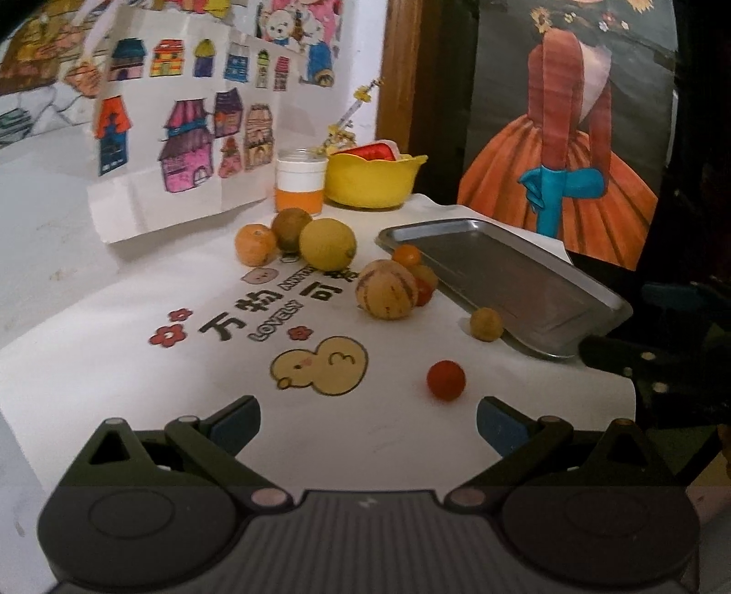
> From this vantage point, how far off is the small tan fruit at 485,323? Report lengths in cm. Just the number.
26.1
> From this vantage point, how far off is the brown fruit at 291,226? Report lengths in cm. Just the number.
35.7
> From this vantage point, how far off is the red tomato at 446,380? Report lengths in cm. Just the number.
20.0
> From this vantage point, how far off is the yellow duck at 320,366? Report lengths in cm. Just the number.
22.6
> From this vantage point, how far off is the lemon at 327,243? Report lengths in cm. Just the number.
32.5
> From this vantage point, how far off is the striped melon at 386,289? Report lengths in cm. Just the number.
26.2
